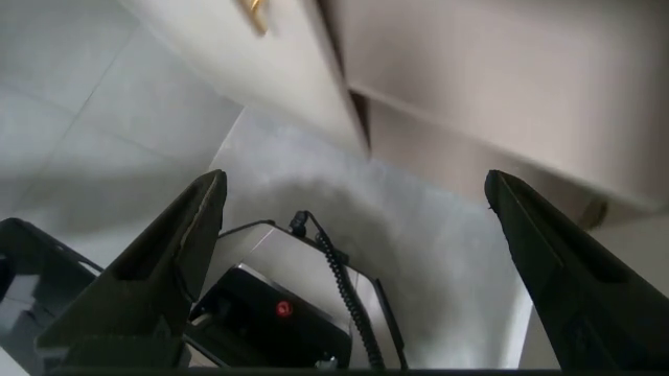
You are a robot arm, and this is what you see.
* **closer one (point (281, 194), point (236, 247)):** point (236, 247)
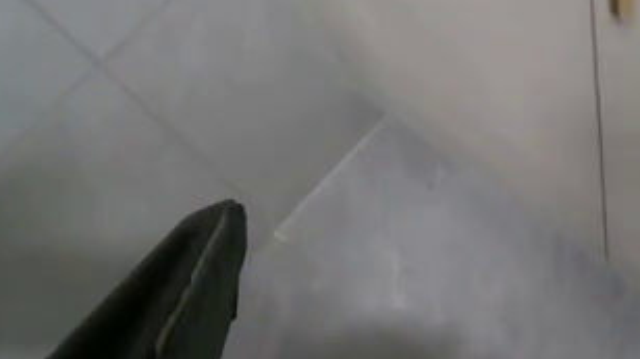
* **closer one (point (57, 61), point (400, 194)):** point (57, 61)
